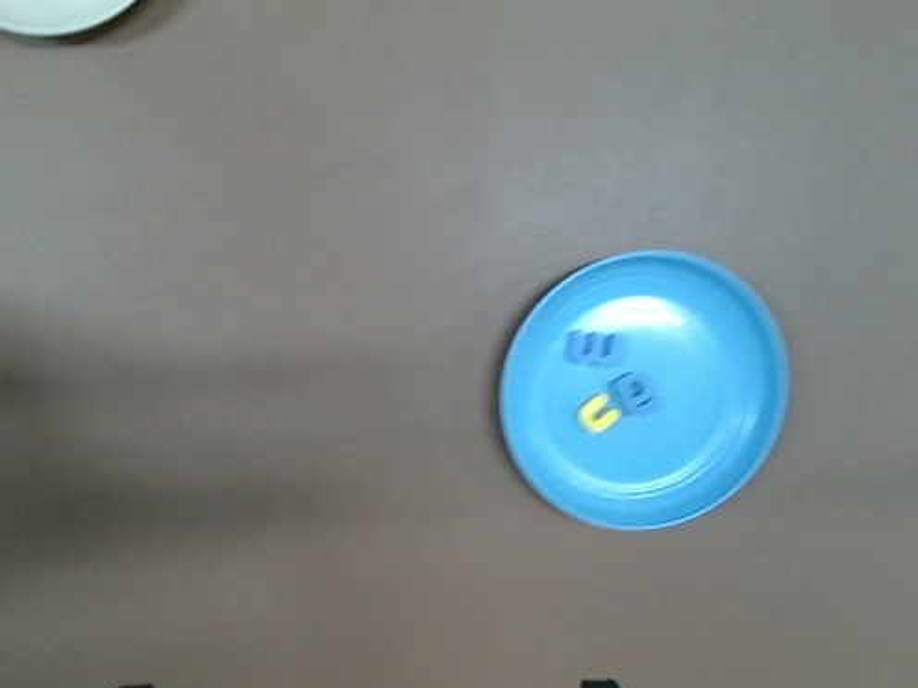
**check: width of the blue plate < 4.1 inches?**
No.

